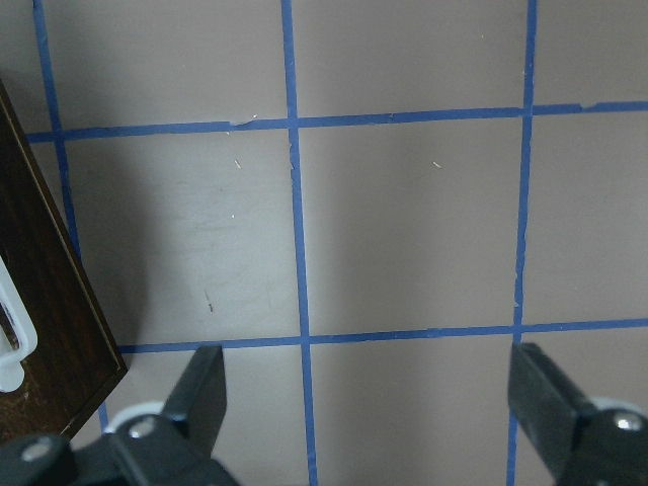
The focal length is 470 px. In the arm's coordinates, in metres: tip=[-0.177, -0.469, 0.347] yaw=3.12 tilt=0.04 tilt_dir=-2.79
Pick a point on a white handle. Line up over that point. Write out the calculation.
White handle: pixel (27, 334)
Where the gripper would land: (339, 215)
Gap right in the picture ~ -0.239 m
Gap up in the picture ~ -0.064 m
Picture right, in the arm's axes = (cos(yaw), sin(yaw)) = (cos(3.12), sin(3.12)) = (-1.000, 0.022)
Picture up, in the arm's axes = (-sin(yaw), cos(yaw)) = (-0.022, -1.000)
Move = gap right * picture right + gap up * picture up = -0.239 * (-1.000, 0.022) + (-0.064) * (-0.022, -1.000) = (0.240, 0.059) m
Target = tip + move = (-0.177, -0.469) + (0.240, 0.059) = (0.063, -0.410) m
Distance to move = sqrt(0.240**2 + 0.059**2) = 0.247 m
Lined up to begin with (within 0.02 m)? 0.247 >= 0.02, so no
